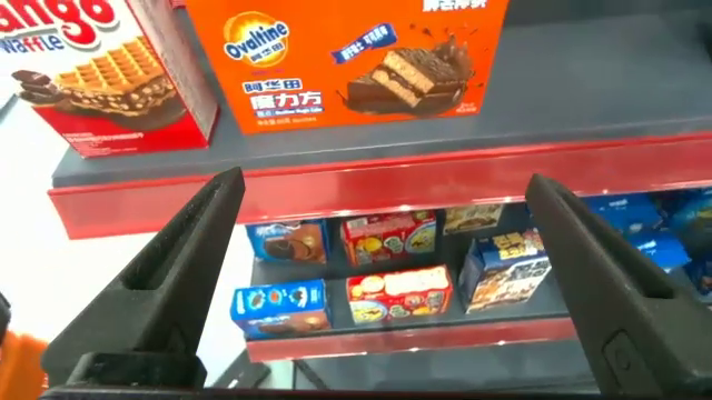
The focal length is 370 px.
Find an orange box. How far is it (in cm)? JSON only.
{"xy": [325, 62], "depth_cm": 22.3}
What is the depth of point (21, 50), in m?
0.194
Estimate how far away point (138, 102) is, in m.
0.227
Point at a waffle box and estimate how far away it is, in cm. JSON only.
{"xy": [100, 66], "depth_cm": 20.5}
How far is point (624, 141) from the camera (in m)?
0.253
